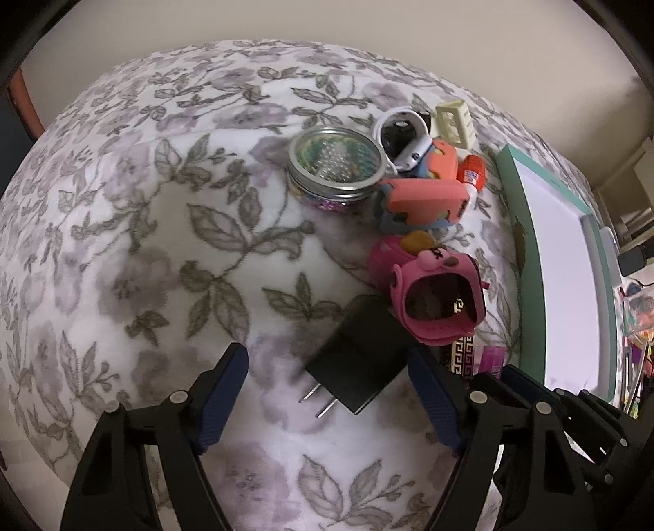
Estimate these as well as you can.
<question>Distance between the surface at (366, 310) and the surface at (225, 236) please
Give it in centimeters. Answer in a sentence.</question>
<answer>Between the surface at (366, 310) and the surface at (225, 236), the distance is 10.6 cm.</answer>
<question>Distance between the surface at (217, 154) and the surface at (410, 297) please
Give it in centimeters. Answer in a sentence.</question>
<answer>Between the surface at (217, 154) and the surface at (410, 297), the distance is 19.4 cm.</answer>
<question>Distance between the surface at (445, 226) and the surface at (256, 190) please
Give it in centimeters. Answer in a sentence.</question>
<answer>Between the surface at (445, 226) and the surface at (256, 190), the distance is 15.3 cm.</answer>
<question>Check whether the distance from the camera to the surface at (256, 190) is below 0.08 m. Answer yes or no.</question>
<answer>No</answer>
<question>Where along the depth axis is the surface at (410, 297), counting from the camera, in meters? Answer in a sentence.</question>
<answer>From the viewpoint of this photo, the surface at (410, 297) is 0.161 m away.</answer>
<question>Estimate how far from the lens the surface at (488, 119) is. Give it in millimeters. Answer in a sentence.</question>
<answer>The surface at (488, 119) has a depth from the camera of 275 mm.</answer>
